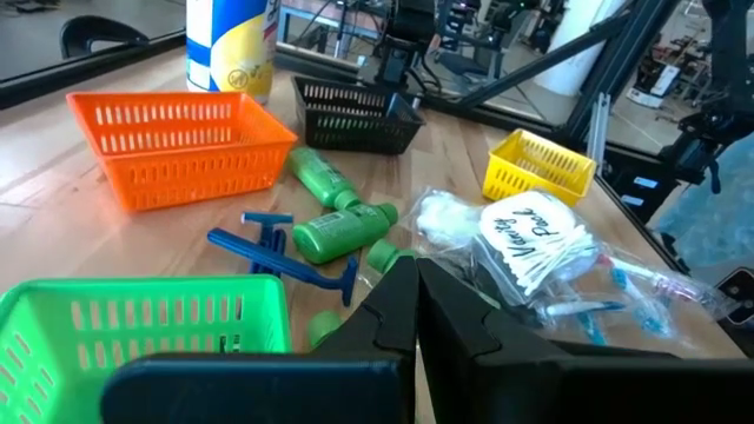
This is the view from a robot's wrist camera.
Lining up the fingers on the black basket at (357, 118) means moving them 4 cm to the left and 1 cm up.
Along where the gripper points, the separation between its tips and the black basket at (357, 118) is 36 cm.
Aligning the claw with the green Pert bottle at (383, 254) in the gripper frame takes 1 cm to the left and 7 cm down.
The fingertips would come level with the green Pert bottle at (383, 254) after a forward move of 16 cm.
